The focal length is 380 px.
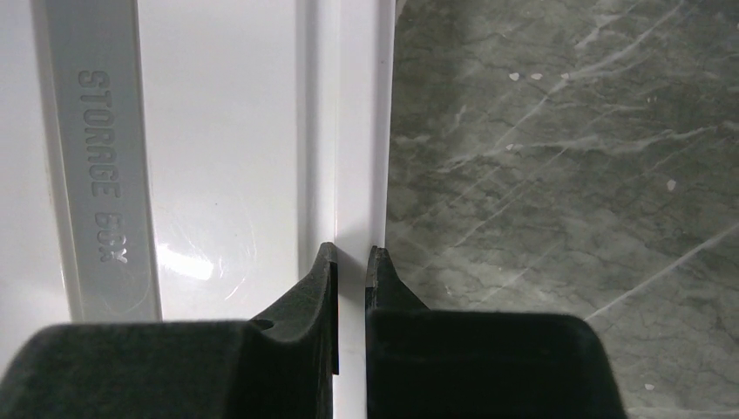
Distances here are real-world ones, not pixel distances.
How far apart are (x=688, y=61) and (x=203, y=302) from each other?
250 mm

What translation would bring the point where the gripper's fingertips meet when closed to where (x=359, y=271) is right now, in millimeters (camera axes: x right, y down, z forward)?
(-1, 7, 3)

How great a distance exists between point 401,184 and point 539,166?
0.074m

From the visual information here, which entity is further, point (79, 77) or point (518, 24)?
point (518, 24)

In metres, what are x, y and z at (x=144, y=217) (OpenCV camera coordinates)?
(-0.099, 0.004, 0.160)

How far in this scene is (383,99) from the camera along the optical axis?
14.3 centimetres

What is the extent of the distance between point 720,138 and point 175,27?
9.60 inches

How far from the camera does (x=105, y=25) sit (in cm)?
14.2

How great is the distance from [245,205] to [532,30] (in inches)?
6.35

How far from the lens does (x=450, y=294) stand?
217mm

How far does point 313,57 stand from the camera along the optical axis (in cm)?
14.1

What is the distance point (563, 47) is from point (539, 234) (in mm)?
95

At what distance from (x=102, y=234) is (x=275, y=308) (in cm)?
12.0

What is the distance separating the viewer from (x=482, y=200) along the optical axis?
20.5cm

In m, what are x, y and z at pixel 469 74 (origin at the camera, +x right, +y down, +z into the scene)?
(0.048, -0.069, 0.197)

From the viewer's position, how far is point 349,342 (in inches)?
6.01

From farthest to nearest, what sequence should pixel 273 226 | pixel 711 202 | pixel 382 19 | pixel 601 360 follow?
1. pixel 711 202
2. pixel 273 226
3. pixel 382 19
4. pixel 601 360

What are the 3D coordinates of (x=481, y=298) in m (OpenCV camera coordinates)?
(0.059, 0.051, 0.213)

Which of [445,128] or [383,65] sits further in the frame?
[445,128]

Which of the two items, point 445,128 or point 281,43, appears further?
point 445,128

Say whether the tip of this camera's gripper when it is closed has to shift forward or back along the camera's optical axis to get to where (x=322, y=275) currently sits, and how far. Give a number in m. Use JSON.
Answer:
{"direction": "back", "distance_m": 0.039}

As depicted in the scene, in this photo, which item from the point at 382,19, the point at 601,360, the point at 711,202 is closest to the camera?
the point at 601,360

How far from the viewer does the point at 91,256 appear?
0.532ft

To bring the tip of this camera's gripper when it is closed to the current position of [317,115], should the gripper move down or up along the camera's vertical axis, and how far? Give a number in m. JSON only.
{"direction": "up", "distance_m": 0.054}

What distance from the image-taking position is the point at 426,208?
212mm

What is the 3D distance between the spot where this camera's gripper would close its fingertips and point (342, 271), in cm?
1.1

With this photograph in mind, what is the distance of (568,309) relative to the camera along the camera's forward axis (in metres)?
0.204
